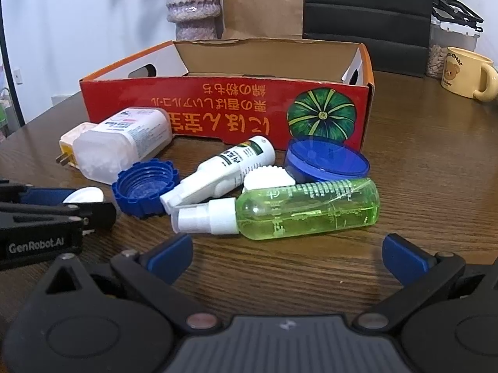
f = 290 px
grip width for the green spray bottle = 3.1 cm
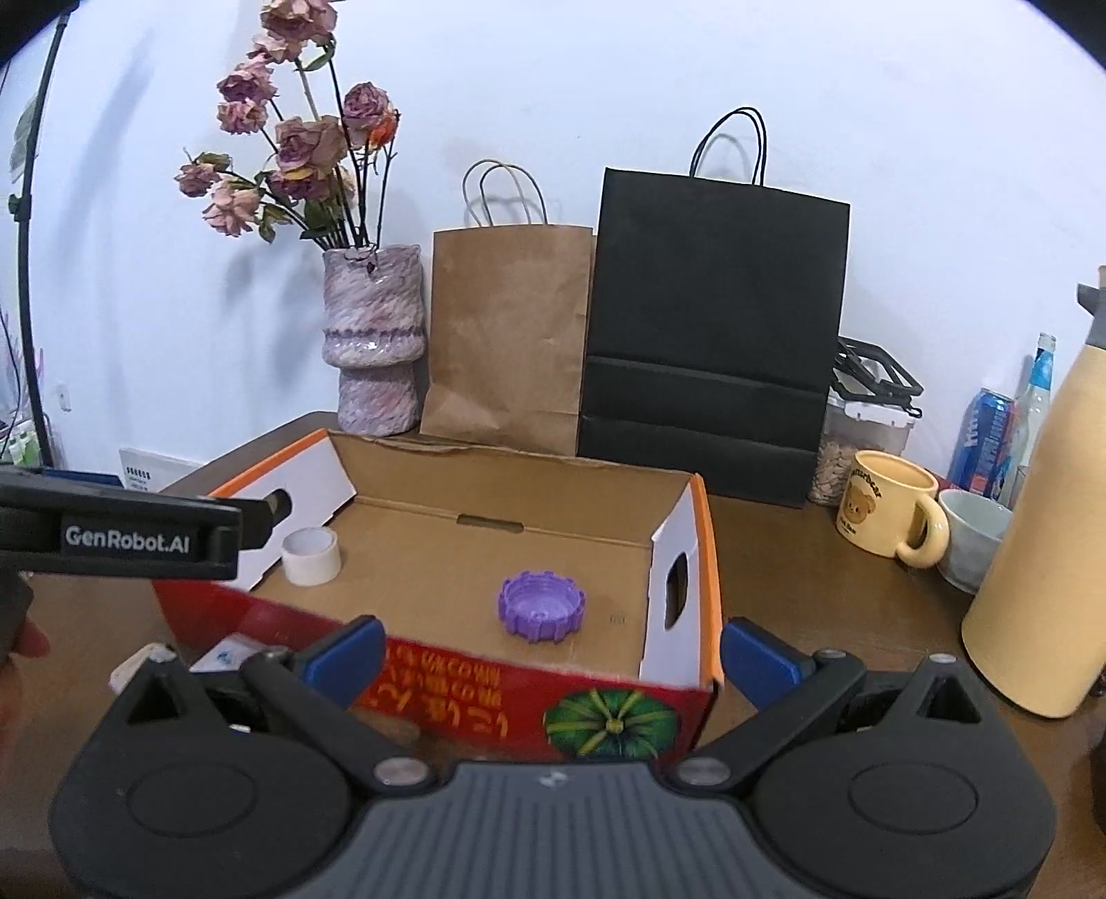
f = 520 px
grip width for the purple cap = 5.3 cm
